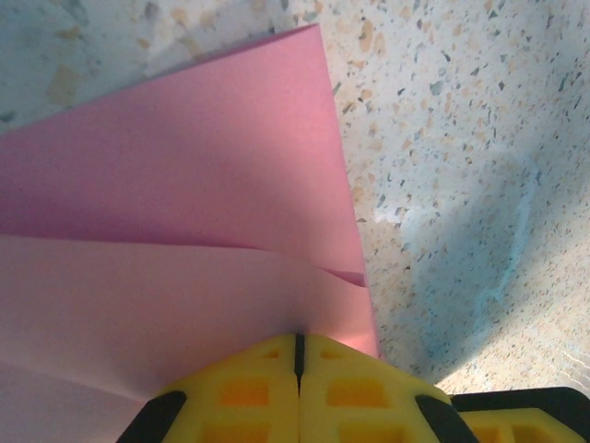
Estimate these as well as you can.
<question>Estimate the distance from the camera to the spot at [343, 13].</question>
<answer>2.6 inches</answer>
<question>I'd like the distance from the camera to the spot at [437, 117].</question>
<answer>3.6 inches</answer>
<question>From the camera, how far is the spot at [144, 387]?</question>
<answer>2.9 inches</answer>
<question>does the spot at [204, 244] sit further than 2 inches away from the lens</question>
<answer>yes</answer>
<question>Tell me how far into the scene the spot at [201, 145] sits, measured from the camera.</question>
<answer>2.4 inches</answer>
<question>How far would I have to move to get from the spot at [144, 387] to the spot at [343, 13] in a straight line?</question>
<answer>3.3 inches</answer>
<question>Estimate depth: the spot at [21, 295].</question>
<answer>2.2 inches</answer>
